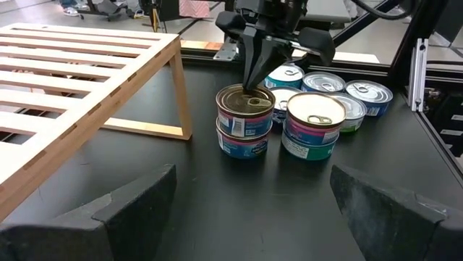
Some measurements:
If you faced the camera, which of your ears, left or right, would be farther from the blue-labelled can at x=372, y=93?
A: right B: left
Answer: A
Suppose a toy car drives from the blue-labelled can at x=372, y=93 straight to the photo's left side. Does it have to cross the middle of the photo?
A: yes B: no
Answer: A
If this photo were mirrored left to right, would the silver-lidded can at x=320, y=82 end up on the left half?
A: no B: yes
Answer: B
